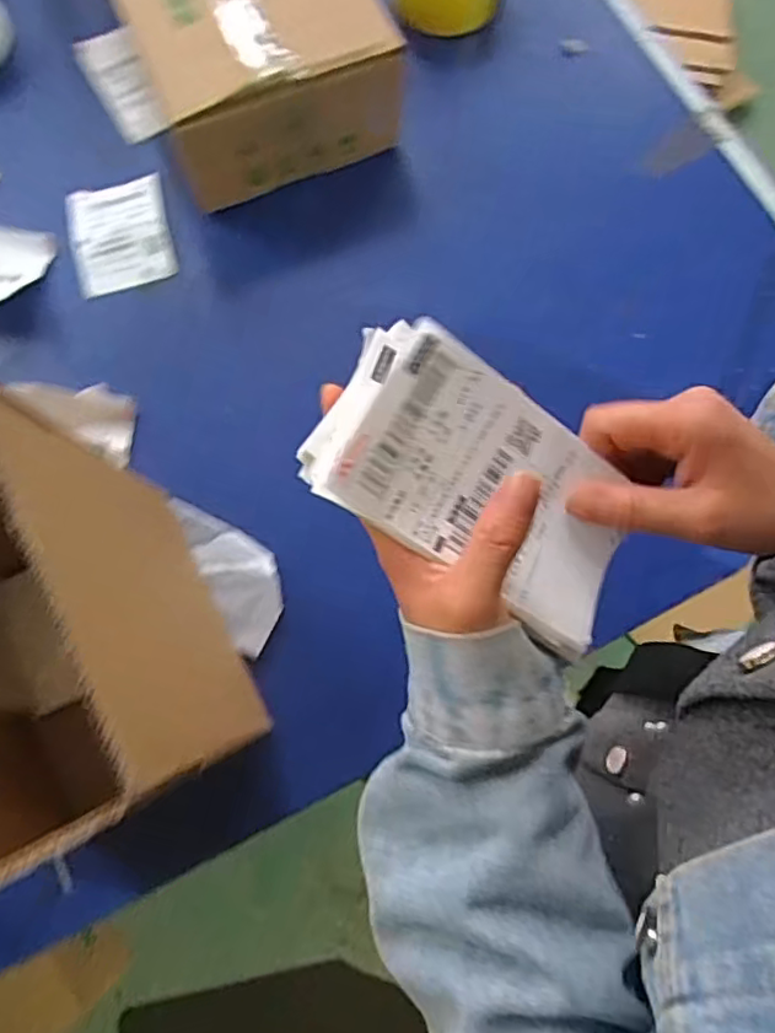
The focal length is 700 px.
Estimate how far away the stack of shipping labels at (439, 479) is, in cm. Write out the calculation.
Edge pixels: (301, 444), (592, 638)
True size ≈ 14.5 cm
Size in pixels = √((592 − 301)² + (638 − 444)²) = 350 px
Distance from the camera = focal length × true size ÷ size in pixels = 700 × 14.5 ÷ 350 = 29.0 cm
